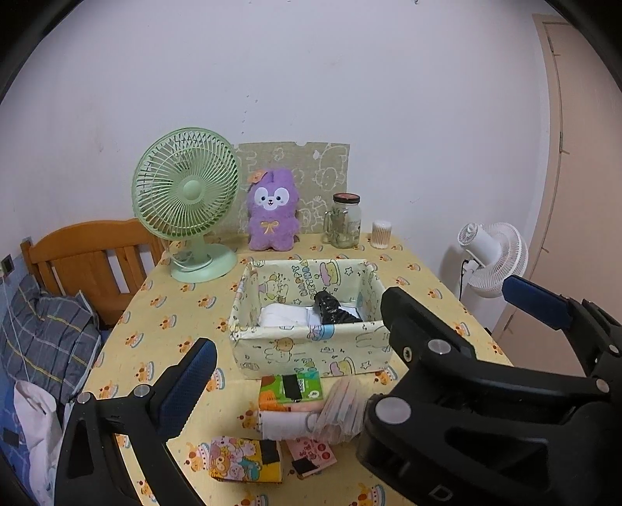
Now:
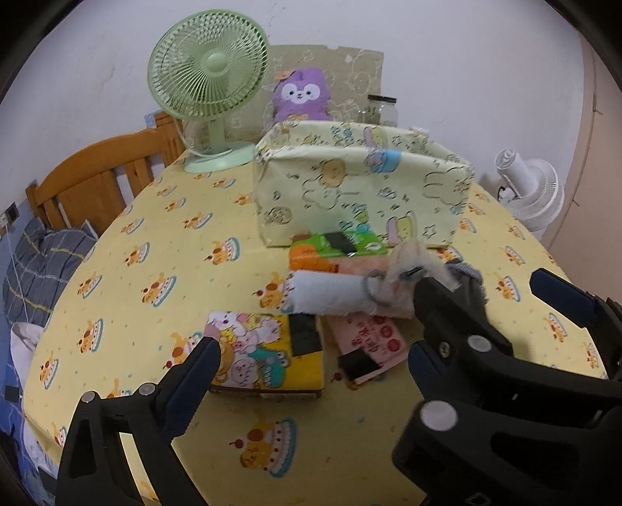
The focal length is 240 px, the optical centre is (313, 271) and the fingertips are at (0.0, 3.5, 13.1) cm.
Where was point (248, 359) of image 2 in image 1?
[238, 465]
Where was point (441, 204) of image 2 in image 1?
[372, 348]
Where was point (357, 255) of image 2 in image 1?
[302, 401]
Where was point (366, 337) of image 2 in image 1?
[308, 450]
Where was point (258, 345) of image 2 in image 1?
[243, 457]
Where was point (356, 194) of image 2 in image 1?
[303, 353]
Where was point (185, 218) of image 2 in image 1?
[179, 341]
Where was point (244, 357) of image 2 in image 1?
[236, 464]
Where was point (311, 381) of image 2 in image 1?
[274, 477]
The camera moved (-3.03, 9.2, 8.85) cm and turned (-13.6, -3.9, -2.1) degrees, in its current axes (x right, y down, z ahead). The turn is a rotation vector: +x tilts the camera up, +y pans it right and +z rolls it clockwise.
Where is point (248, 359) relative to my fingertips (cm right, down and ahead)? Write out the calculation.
Same point in image 1: (238, 465)
Lens distortion: too large to triangulate
Depth ≈ 12.3 cm
Right of the camera ≈ -3.6 cm
Down from the camera ≈ 4.8 cm
From the fingertips = (right, down, depth) − fingertips = (-3.6, 4.8, 12.3) − (0.0, 3.5, 13.1) = (-3.6, 1.3, -0.8) cm
Between the fingers? maybe
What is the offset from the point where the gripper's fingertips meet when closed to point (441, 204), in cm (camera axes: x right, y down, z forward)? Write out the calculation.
Same point in image 1: (372, 348)
Lens distortion: too large to triangulate
Depth ≈ 19.3 cm
Right of the camera ≈ 11.7 cm
Down from the camera ≈ -6.3 cm
From the fingertips = (right, down, depth) − fingertips = (11.7, -6.3, 19.3) − (0.0, 3.5, 13.1) = (11.7, -9.8, 6.2) cm
Between the fingers? no
